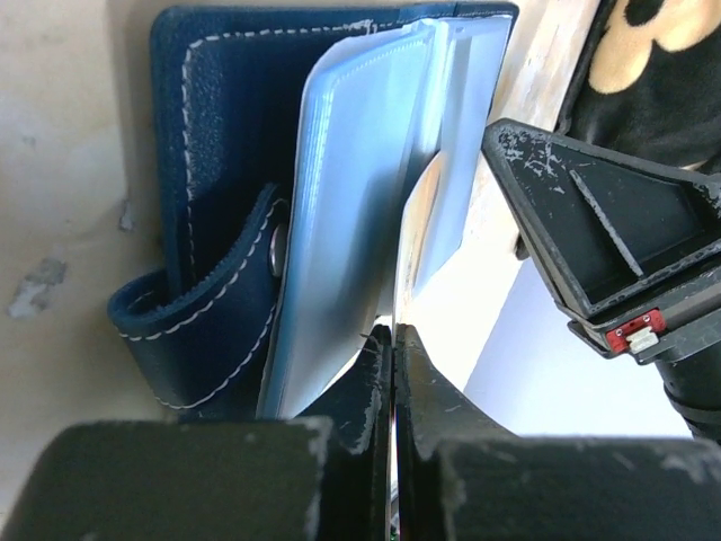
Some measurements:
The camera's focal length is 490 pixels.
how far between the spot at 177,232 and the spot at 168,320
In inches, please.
approx. 0.5 in

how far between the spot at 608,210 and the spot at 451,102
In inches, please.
approx. 3.1 in

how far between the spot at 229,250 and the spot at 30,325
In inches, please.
approx. 1.3 in

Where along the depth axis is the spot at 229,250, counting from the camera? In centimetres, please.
approx. 9.1 cm

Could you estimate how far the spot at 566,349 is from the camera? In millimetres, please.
approx. 652 mm

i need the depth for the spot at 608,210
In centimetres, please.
approx. 17.6 cm

